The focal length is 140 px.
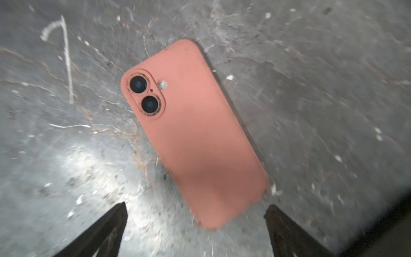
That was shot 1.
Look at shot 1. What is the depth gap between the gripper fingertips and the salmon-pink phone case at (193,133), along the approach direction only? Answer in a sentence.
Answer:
In the gripper's forward direction, the gap from the tips to the salmon-pink phone case at (193,133) measures 2.0in.
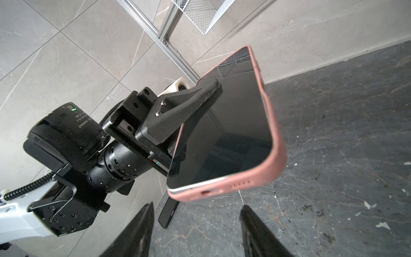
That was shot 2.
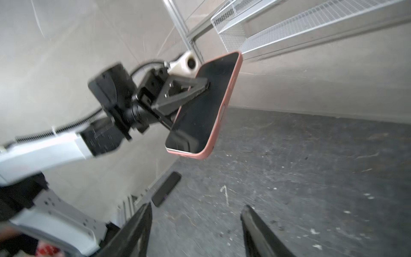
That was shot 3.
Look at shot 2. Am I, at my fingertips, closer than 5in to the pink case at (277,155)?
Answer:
Yes.
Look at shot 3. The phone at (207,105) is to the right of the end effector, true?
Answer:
Yes.
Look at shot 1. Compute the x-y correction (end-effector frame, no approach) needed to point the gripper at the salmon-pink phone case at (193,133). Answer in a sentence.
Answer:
The planar move that aligns the end effector with the salmon-pink phone case at (193,133) is 0.1in left and 1.0in up.
